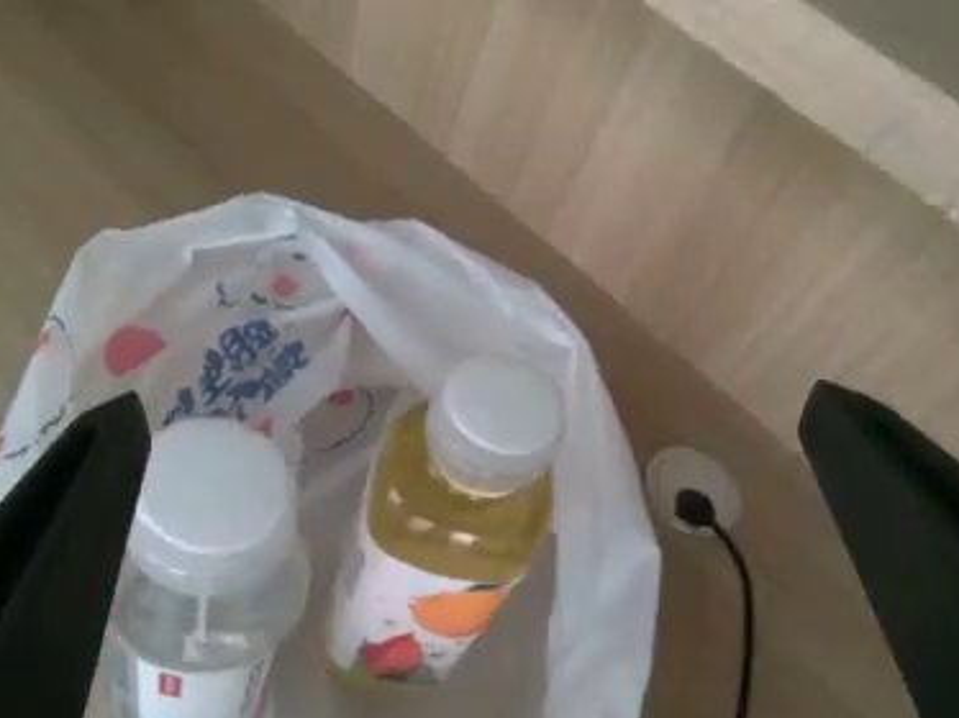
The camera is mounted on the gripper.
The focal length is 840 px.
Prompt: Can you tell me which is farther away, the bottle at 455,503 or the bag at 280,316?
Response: It would be the bag.

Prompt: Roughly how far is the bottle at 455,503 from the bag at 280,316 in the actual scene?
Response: Straight line: 15.8 cm.

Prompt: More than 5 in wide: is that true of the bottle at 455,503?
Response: No.

